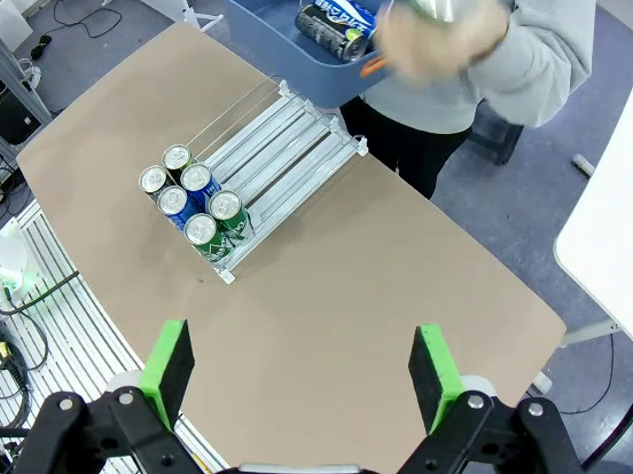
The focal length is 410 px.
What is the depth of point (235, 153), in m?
0.834
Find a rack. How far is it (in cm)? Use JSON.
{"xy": [275, 152], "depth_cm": 82.4}
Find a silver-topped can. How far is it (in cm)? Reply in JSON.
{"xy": [204, 235], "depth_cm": 62.4}
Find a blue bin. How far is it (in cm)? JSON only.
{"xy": [278, 40], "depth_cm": 55.4}
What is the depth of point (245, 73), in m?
0.923
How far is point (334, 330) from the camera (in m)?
0.688
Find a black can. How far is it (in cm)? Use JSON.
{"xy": [342, 40], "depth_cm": 56.5}
